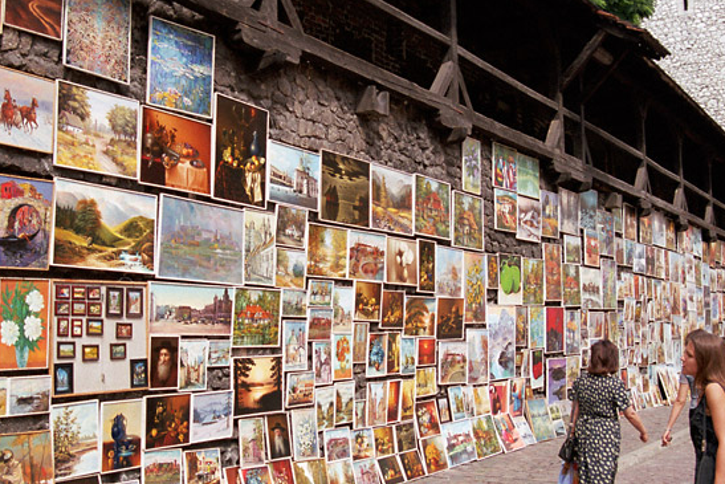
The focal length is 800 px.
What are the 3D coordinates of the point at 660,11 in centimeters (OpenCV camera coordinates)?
(1380, -1072, 3887)

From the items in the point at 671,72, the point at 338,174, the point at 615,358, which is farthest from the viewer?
the point at 671,72

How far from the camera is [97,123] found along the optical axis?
5.58m

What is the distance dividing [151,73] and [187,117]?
0.45 meters

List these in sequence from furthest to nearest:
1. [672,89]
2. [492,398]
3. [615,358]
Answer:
[672,89] > [492,398] > [615,358]

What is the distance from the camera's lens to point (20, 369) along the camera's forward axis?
4958mm

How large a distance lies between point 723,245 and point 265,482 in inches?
775

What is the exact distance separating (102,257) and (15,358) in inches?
37.3

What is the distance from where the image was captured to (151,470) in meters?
5.72

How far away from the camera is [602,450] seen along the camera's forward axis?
21.6 ft

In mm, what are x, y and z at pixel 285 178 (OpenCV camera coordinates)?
(-706, -576, 7289)

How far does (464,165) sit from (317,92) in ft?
9.61

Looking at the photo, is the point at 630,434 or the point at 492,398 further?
the point at 630,434

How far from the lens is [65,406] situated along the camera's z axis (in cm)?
520

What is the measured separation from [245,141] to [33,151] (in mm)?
2075

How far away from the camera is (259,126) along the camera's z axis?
23.1 feet

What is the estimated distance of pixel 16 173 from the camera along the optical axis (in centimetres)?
507

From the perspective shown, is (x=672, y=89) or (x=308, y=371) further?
(x=672, y=89)

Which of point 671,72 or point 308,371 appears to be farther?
point 671,72

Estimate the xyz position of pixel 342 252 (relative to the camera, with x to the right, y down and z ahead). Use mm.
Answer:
(-206, 106, 7935)

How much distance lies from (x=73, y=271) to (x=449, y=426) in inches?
215

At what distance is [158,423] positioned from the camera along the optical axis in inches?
229

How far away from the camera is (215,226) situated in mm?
6478
